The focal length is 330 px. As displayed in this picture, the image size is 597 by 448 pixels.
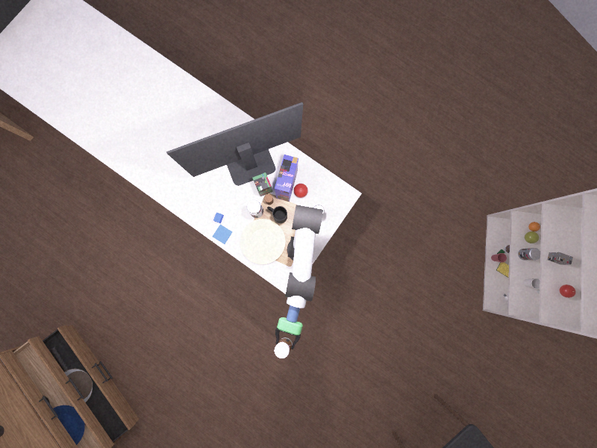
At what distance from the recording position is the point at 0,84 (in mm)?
1645

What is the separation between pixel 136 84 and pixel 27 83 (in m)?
0.540

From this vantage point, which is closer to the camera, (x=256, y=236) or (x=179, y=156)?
(x=179, y=156)

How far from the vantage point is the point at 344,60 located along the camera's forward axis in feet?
8.342

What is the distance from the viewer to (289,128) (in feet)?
4.548

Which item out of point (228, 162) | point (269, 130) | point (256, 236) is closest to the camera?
point (269, 130)

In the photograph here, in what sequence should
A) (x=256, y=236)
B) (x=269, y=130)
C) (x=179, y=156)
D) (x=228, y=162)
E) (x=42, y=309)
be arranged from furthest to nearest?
(x=42, y=309)
(x=256, y=236)
(x=228, y=162)
(x=269, y=130)
(x=179, y=156)

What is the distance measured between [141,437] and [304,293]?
1875 mm

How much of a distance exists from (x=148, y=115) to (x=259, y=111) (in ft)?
3.257

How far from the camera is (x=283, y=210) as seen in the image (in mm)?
1590

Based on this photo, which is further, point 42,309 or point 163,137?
point 42,309

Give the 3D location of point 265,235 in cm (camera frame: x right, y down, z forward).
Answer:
(-16.0, 5.6, 158.5)

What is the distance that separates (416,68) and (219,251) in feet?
6.731

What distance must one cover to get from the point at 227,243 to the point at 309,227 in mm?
566

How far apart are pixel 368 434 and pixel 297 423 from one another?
1.593ft

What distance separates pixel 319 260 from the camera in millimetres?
2356

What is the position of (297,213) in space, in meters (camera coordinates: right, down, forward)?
(-0.004, -0.036, 1.159)

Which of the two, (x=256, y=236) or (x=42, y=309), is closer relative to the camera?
(x=256, y=236)

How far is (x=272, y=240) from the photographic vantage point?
5.196 ft

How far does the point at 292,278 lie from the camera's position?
119.4cm

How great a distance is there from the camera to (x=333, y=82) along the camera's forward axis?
8.262 feet

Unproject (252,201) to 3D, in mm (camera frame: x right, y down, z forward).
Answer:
(-205, -98, 1467)

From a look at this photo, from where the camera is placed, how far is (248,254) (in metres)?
1.563
